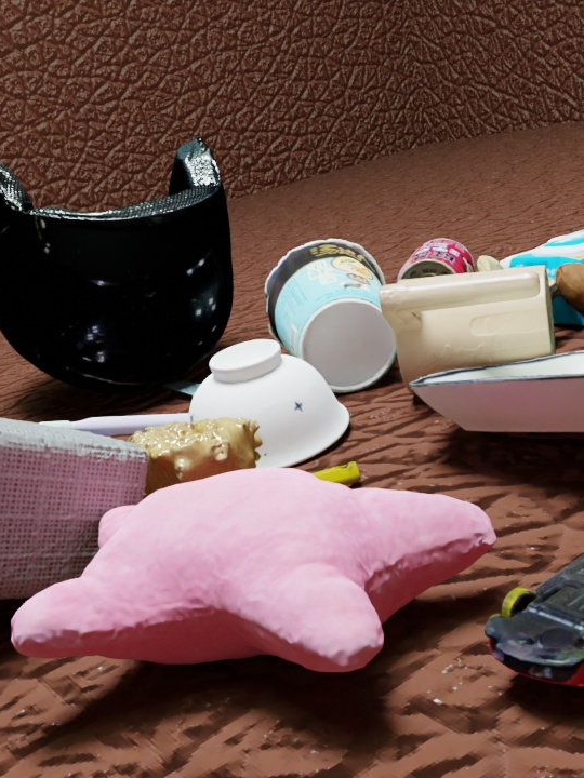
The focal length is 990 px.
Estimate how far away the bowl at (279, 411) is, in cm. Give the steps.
Edge pixels: (212, 356), (335, 443)
Real span: about 10.5 cm
Span in pixels = sqrt((335 - 212)^2 + (443 - 356)^2) = 151 px
Depth = focal length * real span / span in pixels = 990 * 10.5 / 151 = 68.8 cm
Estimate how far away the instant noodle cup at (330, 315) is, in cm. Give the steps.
Edge pixels: (338, 238), (338, 393)
Real span: about 12.7 cm
Span in pixels = 393 - 238 = 155 px
Depth = focal length * real span / span in pixels = 990 * 12.7 / 155 = 81.1 cm
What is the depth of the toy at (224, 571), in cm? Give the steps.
Edge pixels: (11, 638), (494, 532)
Real span: about 22.0 cm
Span in pixels = sqrt((494 - 11)^2 + (638 - 532)^2) = 494 px
Depth = focal length * real span / span in pixels = 990 * 22.0 / 494 = 44.1 cm
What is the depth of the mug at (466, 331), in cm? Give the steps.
Edge pixels: (391, 327), (551, 298)
Real span: about 11.3 cm
Span in pixels = sqrt((551 - 391)^2 + (327 - 298)^2) = 163 px
Depth = focal length * real span / span in pixels = 990 * 11.3 / 163 = 68.6 cm
